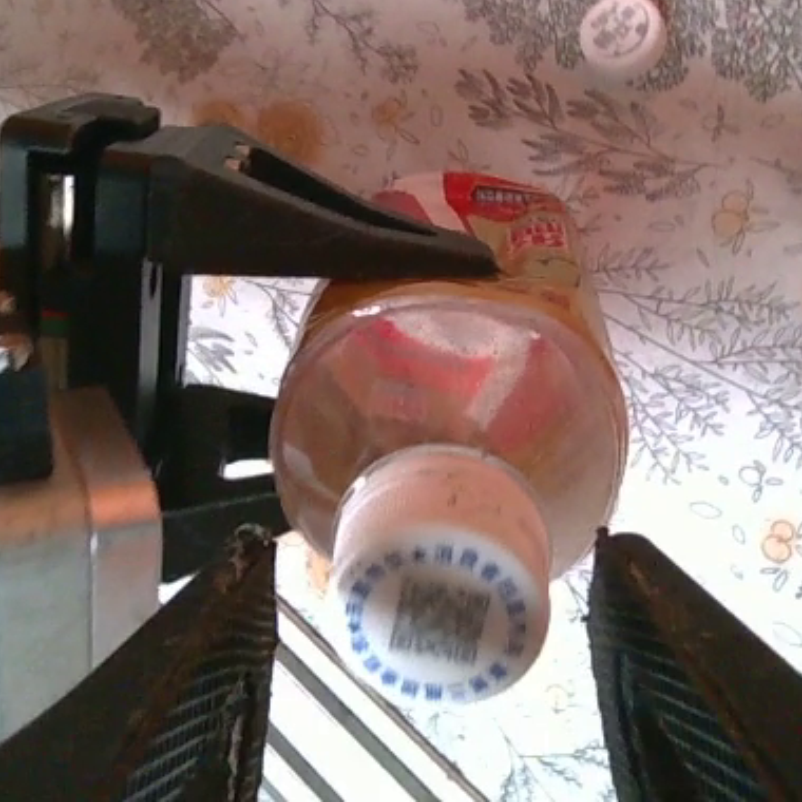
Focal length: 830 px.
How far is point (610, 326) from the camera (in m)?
0.295
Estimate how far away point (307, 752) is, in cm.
32.9
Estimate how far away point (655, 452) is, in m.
0.285
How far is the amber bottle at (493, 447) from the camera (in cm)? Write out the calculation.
True span ≈ 6.2 cm
Endpoints: (280, 394), (622, 480)
Span in pixels = √((622 − 280)² + (480 − 394)²) = 353 px
Depth = focal length × true span / span in pixels = 830 × 6.2 / 353 = 14.6 cm
